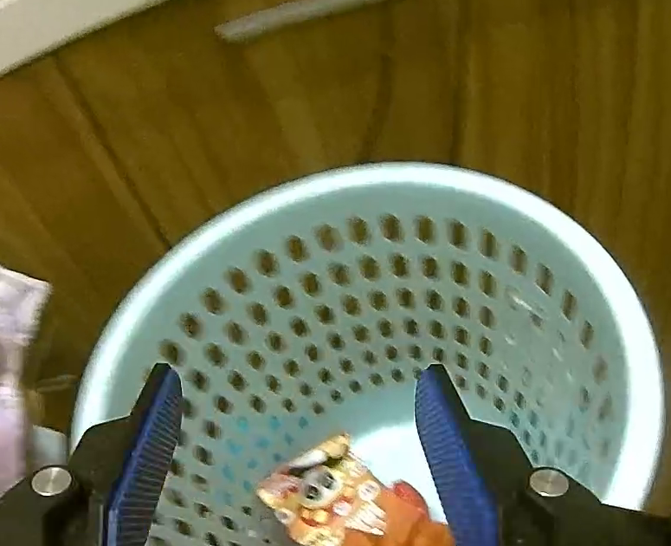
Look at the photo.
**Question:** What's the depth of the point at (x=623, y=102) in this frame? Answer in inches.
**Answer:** The camera is 16.4 inches from the point at (x=623, y=102).

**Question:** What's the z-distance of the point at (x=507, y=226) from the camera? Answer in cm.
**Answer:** Somewhere near 27.3 centimeters.

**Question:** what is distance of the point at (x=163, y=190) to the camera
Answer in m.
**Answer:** 0.441 meters.

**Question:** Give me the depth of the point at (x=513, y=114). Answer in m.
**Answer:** Depth: 0.421 meters.

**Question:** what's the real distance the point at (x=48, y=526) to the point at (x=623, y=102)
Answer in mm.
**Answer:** My estimate is 505 millimeters.

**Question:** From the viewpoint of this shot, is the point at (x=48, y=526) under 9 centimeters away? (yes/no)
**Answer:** Yes

